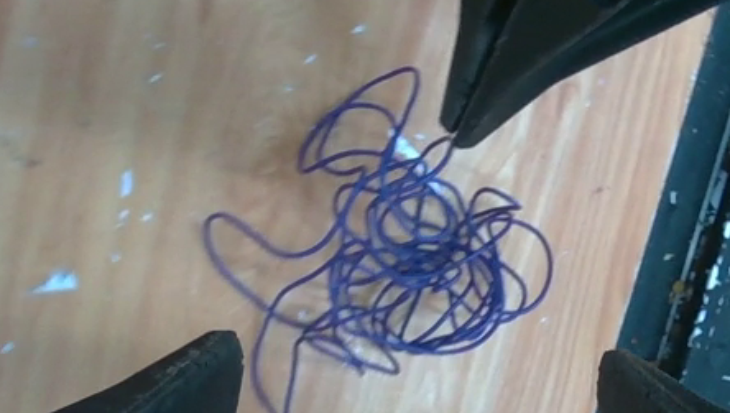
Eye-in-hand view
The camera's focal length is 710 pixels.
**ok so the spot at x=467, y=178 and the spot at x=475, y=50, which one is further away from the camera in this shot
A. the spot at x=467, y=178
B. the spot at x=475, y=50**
A

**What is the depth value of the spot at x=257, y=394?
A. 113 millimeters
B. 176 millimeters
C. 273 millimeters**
C

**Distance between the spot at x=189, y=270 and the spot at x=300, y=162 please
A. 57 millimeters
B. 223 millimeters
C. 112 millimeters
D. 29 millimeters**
A

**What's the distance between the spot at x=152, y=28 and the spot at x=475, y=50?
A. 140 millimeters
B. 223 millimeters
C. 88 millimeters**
A

